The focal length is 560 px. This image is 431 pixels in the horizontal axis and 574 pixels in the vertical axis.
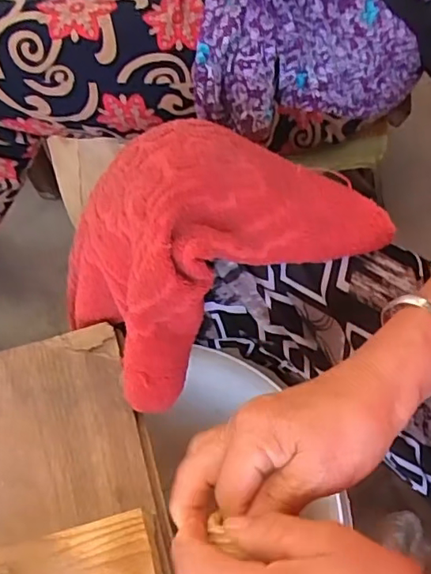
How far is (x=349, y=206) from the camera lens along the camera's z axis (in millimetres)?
405

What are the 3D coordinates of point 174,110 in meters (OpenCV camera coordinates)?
(-0.040, -0.179, 0.601)

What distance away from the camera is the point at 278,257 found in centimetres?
37.7

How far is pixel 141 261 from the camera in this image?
0.36 meters

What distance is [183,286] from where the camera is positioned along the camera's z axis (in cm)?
36.1

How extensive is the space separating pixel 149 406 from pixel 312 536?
7.56 inches

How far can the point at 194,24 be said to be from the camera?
0.58 metres

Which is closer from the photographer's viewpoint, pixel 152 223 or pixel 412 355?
pixel 412 355

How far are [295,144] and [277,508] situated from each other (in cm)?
47.3

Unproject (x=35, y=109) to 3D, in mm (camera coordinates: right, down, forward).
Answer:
(-178, -175, 602)

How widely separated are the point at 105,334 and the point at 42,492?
0.13 m

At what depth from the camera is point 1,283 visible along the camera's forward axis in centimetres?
92.9

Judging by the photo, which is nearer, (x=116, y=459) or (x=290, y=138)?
(x=116, y=459)

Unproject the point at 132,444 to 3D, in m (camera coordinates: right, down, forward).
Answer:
(-0.060, 0.116, 0.405)

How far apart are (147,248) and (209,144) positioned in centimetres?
8.6

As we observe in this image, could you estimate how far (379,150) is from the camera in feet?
2.07

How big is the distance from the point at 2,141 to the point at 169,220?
1.221 ft

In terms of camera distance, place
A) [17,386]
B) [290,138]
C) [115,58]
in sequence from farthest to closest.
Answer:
1. [290,138]
2. [115,58]
3. [17,386]

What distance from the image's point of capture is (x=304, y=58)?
22.15 inches

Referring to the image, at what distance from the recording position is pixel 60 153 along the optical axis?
33.24 inches

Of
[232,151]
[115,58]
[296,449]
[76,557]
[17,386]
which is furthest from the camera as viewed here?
[115,58]

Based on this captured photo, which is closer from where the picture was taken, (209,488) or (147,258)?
(209,488)

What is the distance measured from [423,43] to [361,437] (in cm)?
48.3
